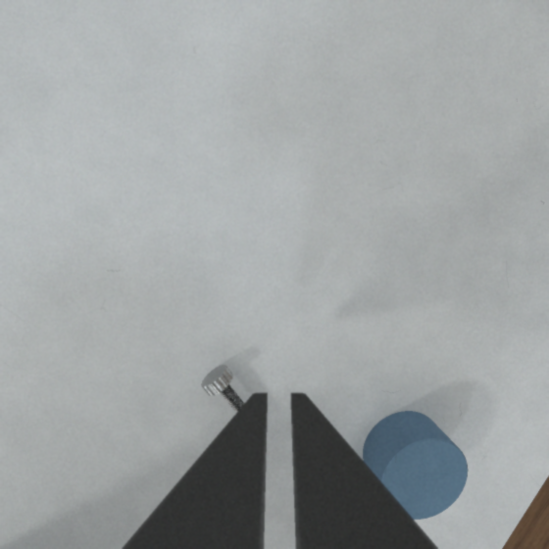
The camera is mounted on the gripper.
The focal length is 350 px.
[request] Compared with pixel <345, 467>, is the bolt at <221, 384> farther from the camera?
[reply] Yes.
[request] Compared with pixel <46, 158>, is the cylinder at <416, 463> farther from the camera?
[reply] Yes.
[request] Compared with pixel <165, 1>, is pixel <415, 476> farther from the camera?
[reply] Yes.
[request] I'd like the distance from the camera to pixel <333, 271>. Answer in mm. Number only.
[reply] 139
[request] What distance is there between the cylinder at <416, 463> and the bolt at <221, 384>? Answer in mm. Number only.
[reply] 84
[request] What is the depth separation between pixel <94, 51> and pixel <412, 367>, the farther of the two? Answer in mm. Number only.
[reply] 40
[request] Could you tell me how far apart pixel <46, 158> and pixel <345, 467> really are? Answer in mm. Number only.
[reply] 132
